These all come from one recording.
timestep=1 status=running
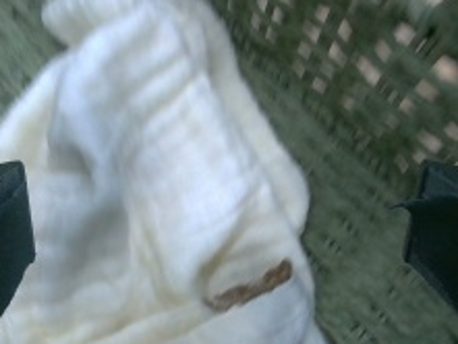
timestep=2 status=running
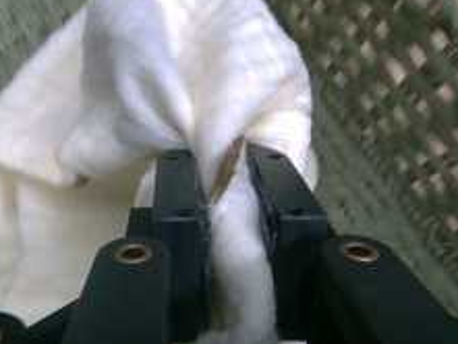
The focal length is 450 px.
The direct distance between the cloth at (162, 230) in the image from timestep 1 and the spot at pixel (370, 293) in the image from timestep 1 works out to 76 millimeters.
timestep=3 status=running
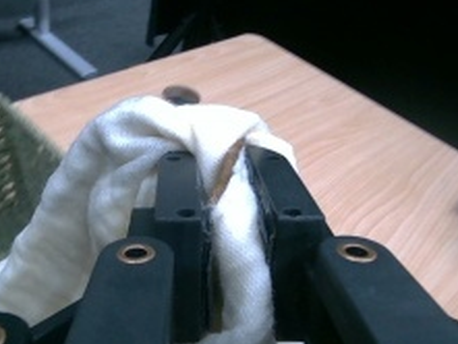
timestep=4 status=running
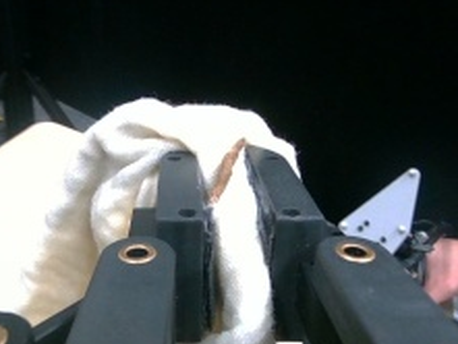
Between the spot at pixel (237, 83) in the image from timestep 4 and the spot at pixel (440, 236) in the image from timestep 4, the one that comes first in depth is the spot at pixel (440, 236) in the image from timestep 4.
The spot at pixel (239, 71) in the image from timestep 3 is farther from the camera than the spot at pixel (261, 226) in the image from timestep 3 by 579 millimeters.
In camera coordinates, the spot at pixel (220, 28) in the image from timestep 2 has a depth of 122 millimeters.
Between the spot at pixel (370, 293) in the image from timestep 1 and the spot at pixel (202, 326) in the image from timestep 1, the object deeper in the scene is the spot at pixel (370, 293) in the image from timestep 1.
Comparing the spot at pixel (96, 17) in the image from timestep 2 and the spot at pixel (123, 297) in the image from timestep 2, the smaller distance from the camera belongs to the spot at pixel (123, 297) in the image from timestep 2.
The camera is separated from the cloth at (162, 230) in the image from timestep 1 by 137 millimeters.
